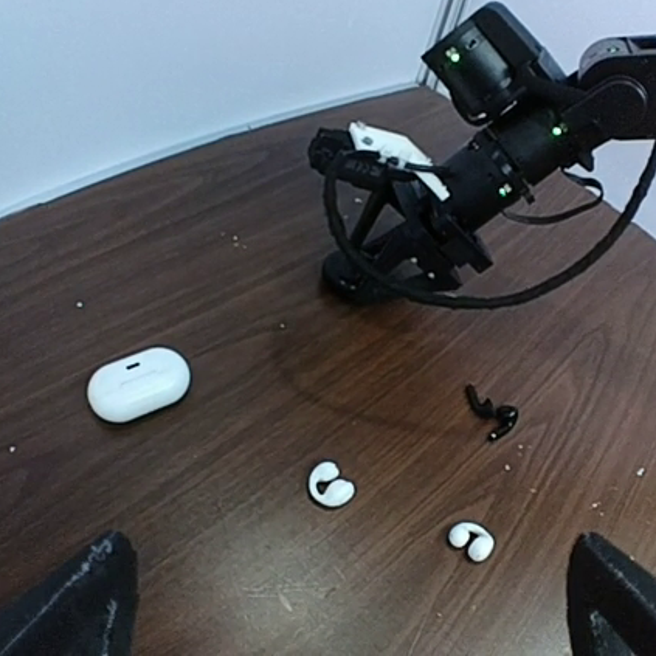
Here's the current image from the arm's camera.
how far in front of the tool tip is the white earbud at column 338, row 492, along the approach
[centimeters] In the pointing direction, the distance still to close between the jaws and the white earbud at column 338, row 492 is 15.7 cm.
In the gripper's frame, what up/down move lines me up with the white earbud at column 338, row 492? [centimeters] The gripper's vertical error to the white earbud at column 338, row 492, expressed in its own frame, is 13.7 cm down.
